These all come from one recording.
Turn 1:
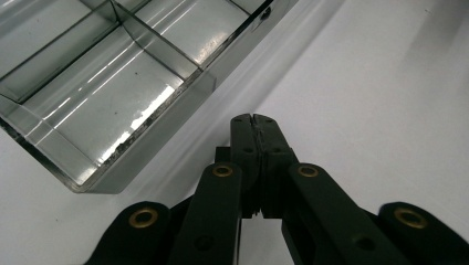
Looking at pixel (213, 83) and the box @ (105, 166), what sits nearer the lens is the box @ (105, 166).
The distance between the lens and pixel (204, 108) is 125 mm.
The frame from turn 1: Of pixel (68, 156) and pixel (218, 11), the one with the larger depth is pixel (218, 11).
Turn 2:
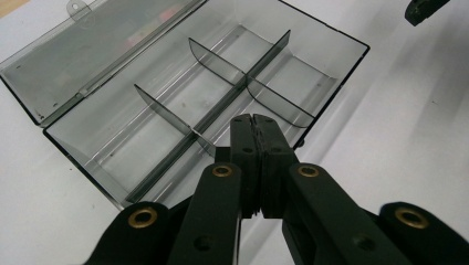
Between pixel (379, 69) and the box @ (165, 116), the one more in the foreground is the box @ (165, 116).
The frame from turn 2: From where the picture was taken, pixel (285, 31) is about 204 mm away.
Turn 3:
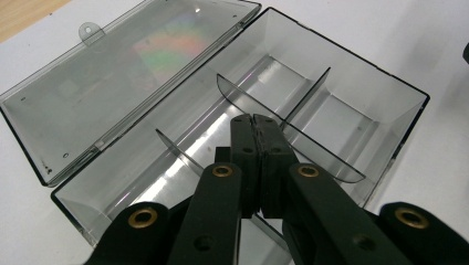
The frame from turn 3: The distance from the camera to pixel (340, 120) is 188 mm.
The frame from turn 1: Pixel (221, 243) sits 49 mm from the camera.
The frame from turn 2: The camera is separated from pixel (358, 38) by 231 mm.
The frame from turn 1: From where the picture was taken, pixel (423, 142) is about 137 mm away.
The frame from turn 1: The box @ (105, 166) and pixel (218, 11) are 114 mm apart.
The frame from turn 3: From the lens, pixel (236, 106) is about 191 mm away.
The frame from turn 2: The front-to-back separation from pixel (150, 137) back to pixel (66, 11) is 58 mm.
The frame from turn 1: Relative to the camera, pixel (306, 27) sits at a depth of 150 mm.
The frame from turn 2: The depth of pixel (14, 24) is 236 mm.
